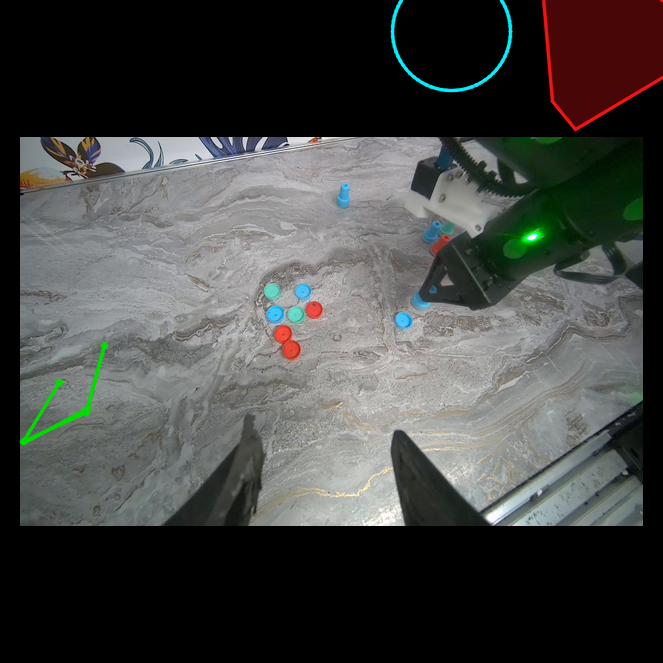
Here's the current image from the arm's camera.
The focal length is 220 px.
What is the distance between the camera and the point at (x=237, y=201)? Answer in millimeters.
I'd say 443 millimetres.

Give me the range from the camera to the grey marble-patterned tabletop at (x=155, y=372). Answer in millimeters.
Looks like 295 millimetres.

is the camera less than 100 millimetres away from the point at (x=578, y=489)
No.

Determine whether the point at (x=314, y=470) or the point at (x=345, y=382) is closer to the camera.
The point at (x=314, y=470) is nearer the lens.

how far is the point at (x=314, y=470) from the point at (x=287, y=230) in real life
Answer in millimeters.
It's about 368 millimetres.

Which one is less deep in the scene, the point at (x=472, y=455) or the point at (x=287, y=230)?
The point at (x=472, y=455), I think.

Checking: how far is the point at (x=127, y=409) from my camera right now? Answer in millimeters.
It's 275 millimetres away.

